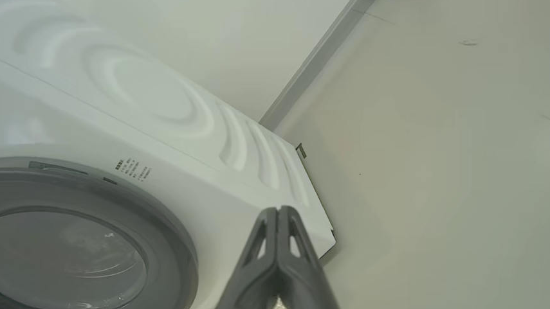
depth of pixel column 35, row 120 roughly 40.1 centimeters
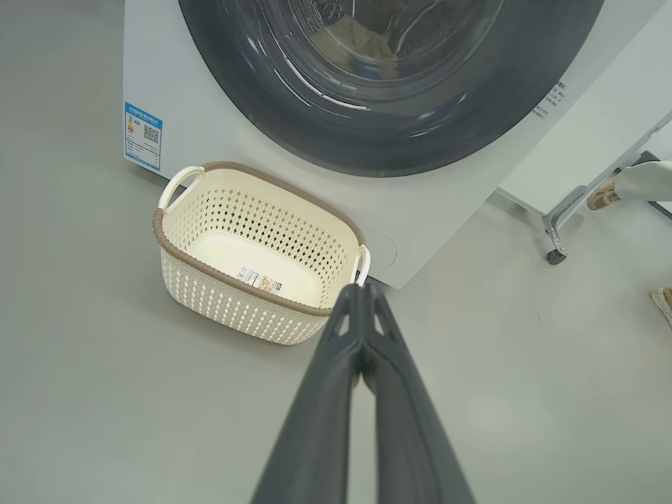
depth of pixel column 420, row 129 roughly 42.6 centimeters
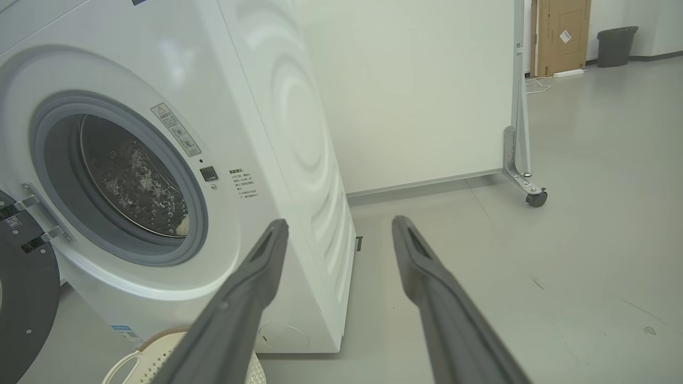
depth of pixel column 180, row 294 roughly 52.5 centimeters
